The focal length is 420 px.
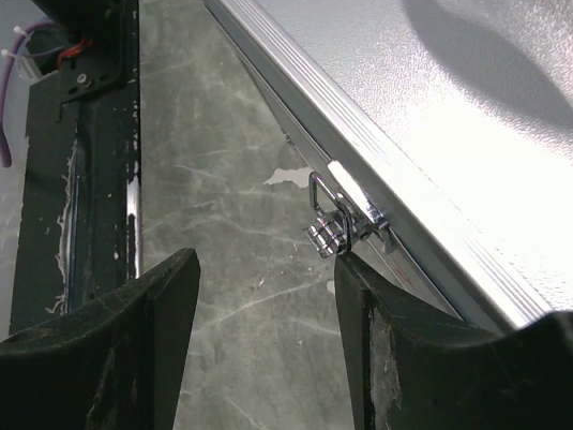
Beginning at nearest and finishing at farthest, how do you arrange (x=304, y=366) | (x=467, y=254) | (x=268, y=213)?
(x=467, y=254)
(x=304, y=366)
(x=268, y=213)

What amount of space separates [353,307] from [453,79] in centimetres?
6.5

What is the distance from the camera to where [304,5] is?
0.128 meters

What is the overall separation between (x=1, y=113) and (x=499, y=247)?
1.600ft

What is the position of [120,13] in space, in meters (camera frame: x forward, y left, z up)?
(0.412, 0.166, 0.201)

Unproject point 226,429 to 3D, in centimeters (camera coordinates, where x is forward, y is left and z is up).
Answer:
(24.9, 3.5, -12.6)

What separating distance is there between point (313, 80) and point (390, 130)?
0.025 m

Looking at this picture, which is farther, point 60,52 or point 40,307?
point 60,52

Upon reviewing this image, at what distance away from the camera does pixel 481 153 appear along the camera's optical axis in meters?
0.093

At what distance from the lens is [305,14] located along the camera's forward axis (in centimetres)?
12.6

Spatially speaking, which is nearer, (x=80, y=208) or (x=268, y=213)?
(x=268, y=213)

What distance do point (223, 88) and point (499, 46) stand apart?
10.67 inches

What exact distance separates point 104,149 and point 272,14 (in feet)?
0.913

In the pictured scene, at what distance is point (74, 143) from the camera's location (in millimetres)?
371

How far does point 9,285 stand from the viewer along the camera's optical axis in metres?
0.338

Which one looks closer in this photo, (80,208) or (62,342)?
(62,342)

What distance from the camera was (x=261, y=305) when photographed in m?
0.269

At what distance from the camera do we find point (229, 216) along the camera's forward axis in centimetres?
30.0

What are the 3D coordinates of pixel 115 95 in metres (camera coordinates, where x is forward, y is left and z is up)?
(0.382, 0.158, 0.109)

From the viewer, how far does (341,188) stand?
128 mm

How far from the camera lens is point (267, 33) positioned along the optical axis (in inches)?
4.89

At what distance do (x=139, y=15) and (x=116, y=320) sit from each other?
1.372 ft

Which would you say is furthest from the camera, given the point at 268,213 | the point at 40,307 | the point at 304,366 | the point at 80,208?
the point at 80,208
